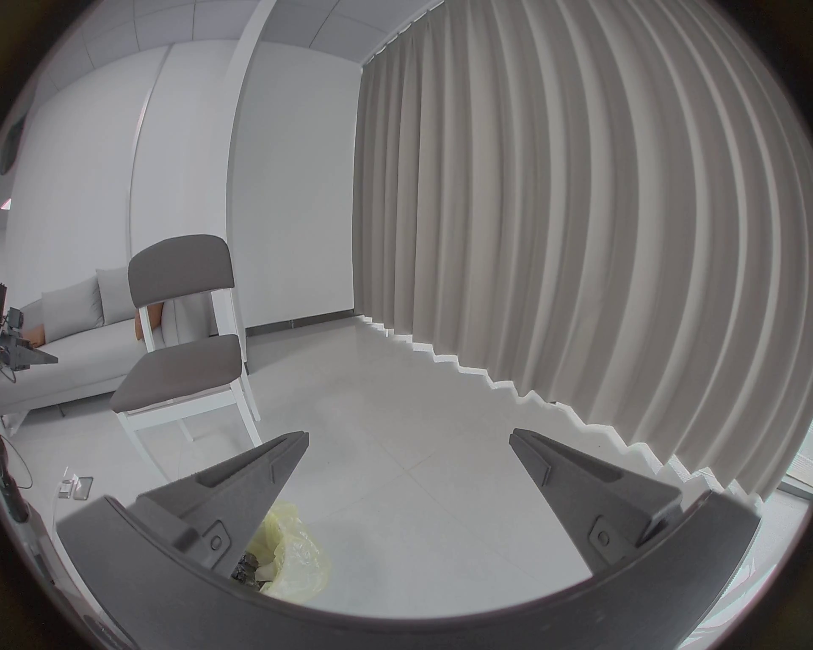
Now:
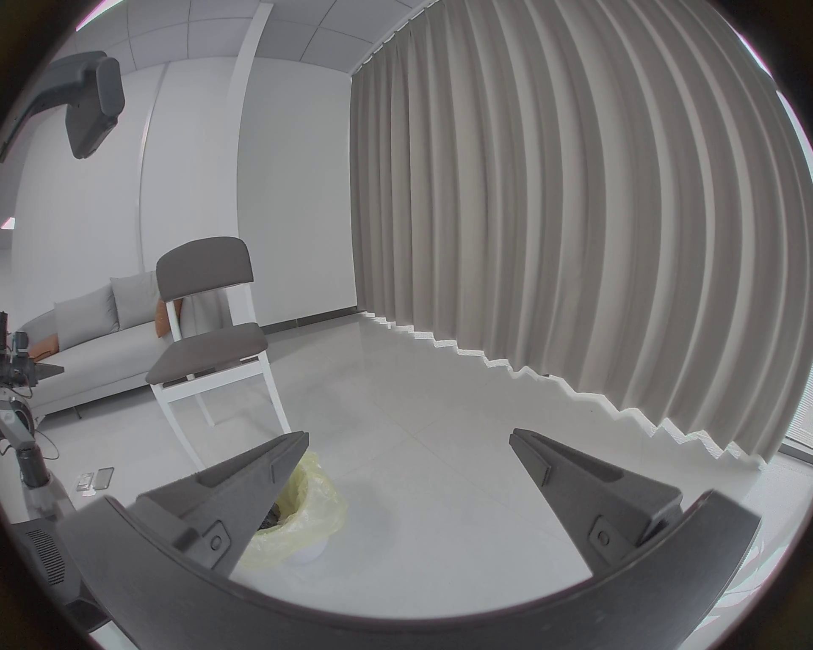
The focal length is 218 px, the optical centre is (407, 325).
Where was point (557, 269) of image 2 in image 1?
[575, 290]
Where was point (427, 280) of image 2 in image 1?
[429, 290]
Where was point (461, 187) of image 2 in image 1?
[474, 192]
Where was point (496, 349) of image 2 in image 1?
[502, 370]
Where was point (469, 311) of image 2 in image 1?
[474, 327]
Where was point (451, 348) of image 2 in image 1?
[451, 364]
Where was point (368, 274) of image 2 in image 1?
[367, 277]
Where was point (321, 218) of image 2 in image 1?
[321, 216]
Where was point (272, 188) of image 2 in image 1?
[270, 182]
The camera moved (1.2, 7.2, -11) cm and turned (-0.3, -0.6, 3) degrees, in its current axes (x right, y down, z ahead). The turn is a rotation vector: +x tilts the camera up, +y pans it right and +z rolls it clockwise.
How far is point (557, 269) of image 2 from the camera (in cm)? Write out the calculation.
In image 1: (575, 290)
Lens distortion: too large to triangulate
Depth ≈ 89.7 cm
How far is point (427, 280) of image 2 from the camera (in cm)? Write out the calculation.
In image 1: (429, 290)
Lens distortion: small
Without the rotation = (429, 290) rotated by (0.3, 0.6, -3) degrees = (429, 288)
Parallax in y = 288 - 280 = 8 px, too small to triangulate
Depth ≈ 163.9 cm
